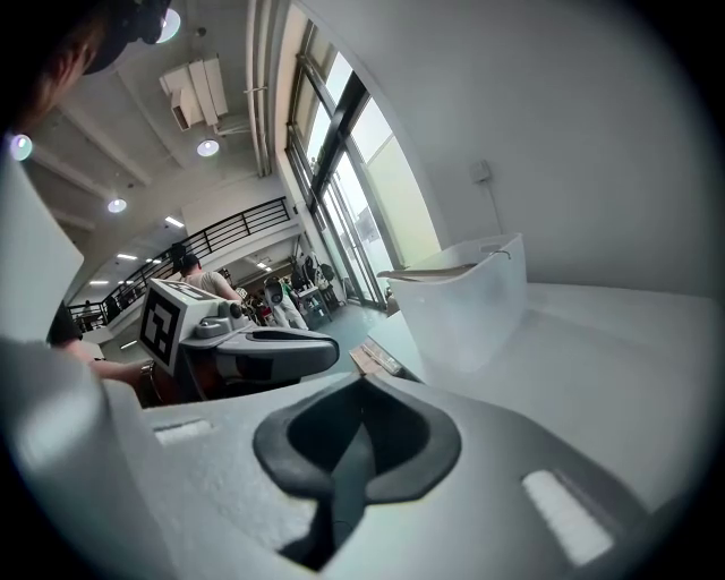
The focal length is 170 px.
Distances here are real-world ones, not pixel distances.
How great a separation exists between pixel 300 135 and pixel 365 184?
9.388 ft

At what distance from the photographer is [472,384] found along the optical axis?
1.009ft

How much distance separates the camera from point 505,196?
57.3cm

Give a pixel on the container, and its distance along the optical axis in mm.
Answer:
[470, 298], 292 mm

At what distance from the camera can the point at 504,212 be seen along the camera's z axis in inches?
24.10

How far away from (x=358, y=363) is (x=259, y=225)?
5.102 m

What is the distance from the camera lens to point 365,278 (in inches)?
118.96

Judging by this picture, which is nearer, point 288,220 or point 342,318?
point 342,318

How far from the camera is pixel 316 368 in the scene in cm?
13.4

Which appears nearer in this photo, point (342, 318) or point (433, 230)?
point (433, 230)

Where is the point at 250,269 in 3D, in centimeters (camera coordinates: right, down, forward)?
(-341.0, -59.4, 463.5)

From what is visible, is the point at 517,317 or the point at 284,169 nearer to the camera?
the point at 517,317

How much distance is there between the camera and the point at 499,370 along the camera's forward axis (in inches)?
11.87

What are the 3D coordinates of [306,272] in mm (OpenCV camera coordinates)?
(-1455, -414, 4239)

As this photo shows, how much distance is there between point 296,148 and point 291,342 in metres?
4.864

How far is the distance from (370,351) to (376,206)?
5.255 ft

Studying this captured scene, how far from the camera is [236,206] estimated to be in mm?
4085

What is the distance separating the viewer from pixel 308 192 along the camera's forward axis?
3530mm
